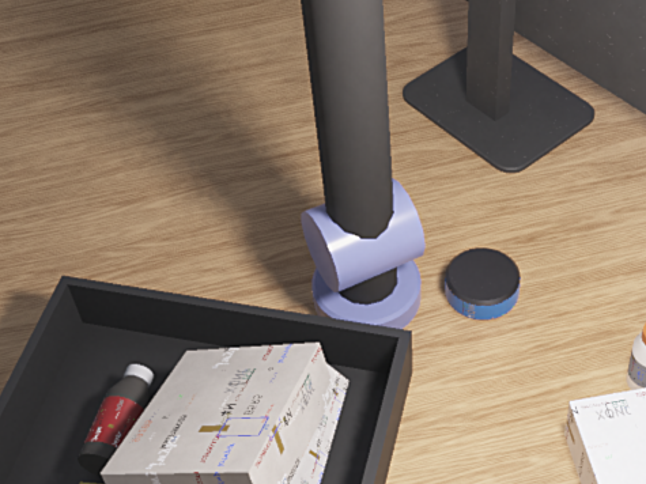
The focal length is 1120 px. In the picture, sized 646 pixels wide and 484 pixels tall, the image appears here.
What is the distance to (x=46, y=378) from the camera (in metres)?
1.24

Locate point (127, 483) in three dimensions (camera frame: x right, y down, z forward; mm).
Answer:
(-179, 220, 1030)

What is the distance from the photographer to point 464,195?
1.40 metres

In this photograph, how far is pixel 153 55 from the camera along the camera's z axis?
162.4 centimetres

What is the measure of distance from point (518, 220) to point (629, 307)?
0.578 ft

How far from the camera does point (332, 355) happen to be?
4.039 feet

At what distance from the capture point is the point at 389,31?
5.307ft

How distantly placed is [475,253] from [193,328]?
33.2 centimetres

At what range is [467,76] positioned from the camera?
4.799ft

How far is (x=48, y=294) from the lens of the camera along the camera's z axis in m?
1.35

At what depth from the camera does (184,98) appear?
1.56m

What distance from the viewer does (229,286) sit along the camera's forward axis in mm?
1333

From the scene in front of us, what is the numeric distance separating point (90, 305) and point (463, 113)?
1.799 ft

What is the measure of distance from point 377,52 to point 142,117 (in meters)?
0.61

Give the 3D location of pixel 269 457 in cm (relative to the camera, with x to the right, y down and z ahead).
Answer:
(-4.8, 19.3, 101.1)

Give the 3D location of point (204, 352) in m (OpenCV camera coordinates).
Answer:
(-0.124, 0.116, 1.179)

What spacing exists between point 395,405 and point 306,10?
41.0 centimetres

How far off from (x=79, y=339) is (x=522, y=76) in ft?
2.24
